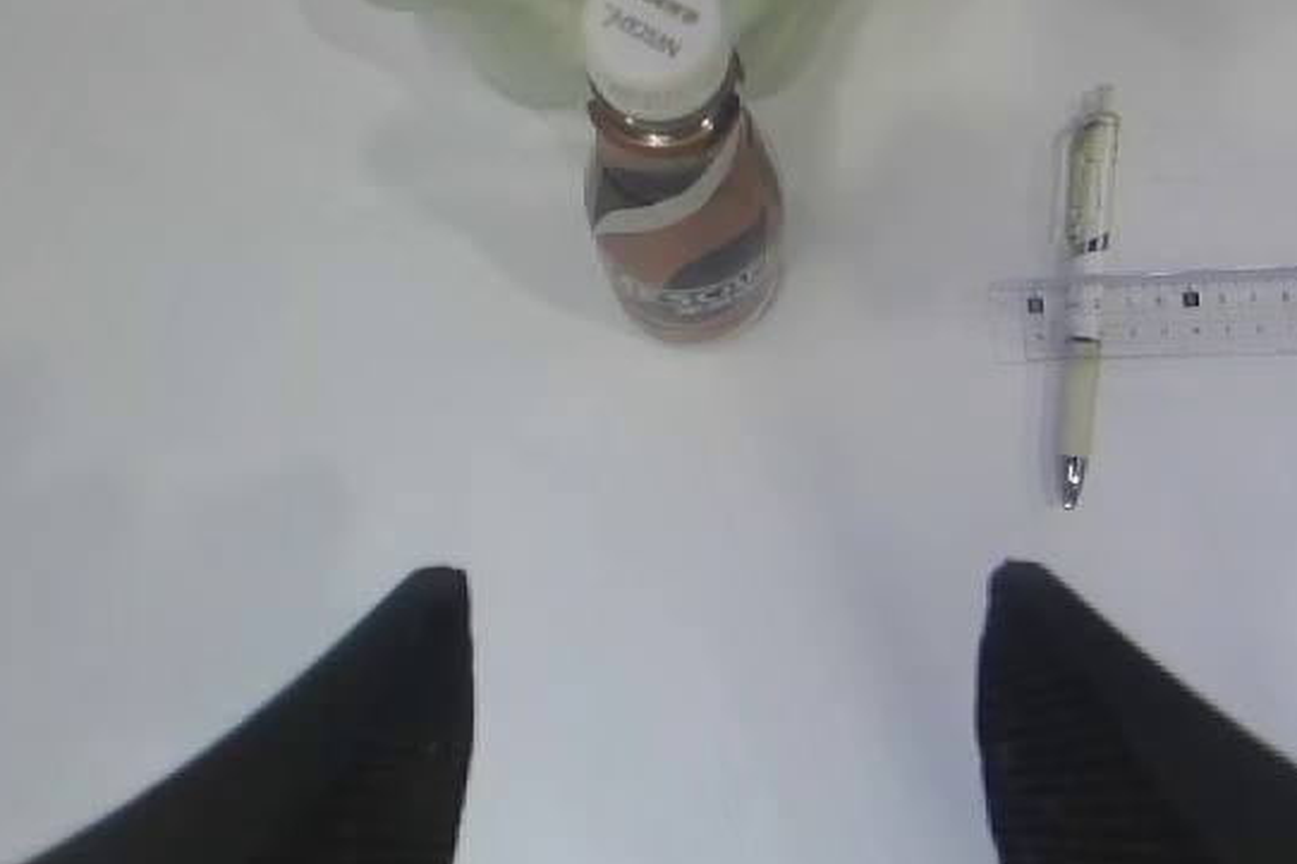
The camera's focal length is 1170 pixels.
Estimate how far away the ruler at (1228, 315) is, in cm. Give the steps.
True span ≈ 2.8 cm
Edge pixels: (1227, 270), (1230, 354)
Apparent span = √((1230 − 1227)² + (354 − 270)²) = 84 px
Distance = focal length × true span ÷ apparent span = 1170 × 2.8 ÷ 84 = 39.0 cm
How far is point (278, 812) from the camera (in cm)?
7.6
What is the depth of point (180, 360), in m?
0.406
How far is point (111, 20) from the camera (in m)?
0.448
